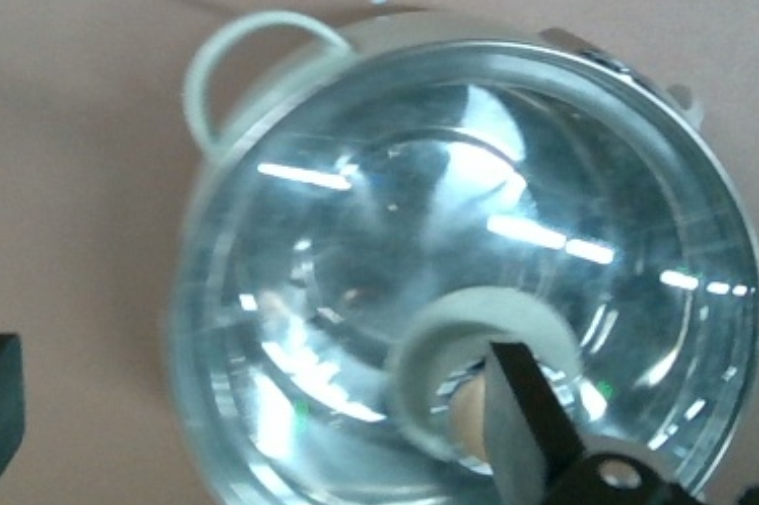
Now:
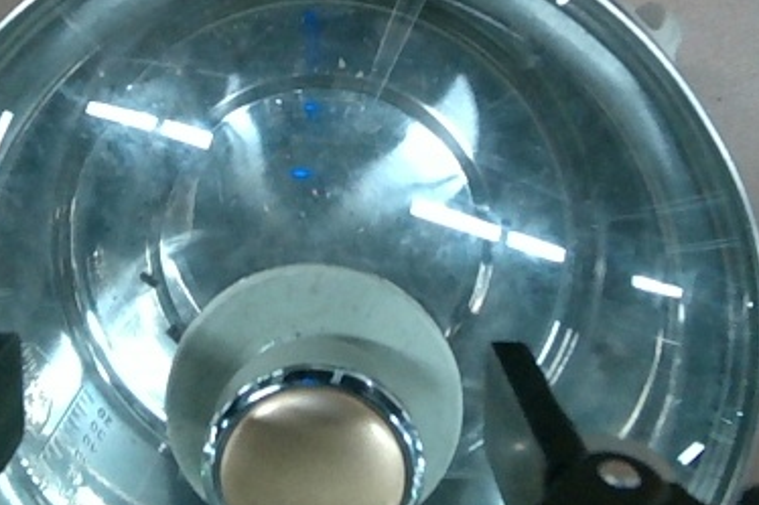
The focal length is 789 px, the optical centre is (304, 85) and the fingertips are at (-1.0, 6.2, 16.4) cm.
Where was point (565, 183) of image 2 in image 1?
[610, 203]
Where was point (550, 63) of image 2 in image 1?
[595, 120]
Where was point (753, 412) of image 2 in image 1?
[753, 371]
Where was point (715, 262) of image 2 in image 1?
[725, 259]
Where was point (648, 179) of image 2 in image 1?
[674, 201]
